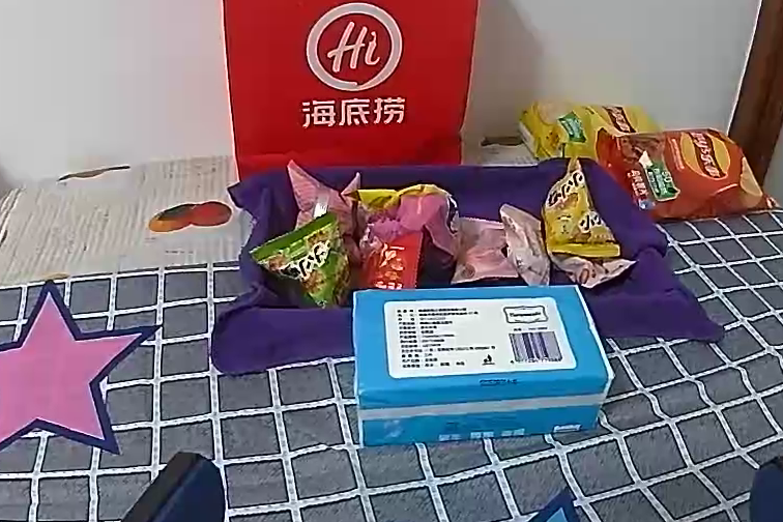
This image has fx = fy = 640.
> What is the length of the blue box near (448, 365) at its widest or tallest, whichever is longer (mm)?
The object referred to as the blue box near (448, 365) is roughly 154 mm long.
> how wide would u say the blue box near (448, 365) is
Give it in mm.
The blue box near (448, 365) is approximately 100 mm in width.
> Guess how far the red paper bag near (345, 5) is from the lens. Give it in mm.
The z-distance from the camera to the red paper bag near (345, 5) is 496 mm.
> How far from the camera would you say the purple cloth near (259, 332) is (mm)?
The distance between the lens and the purple cloth near (259, 332) is 419 mm.
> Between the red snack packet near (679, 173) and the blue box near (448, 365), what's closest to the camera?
Between the blue box near (448, 365) and the red snack packet near (679, 173), the nearer to the camera turns out to be the blue box.
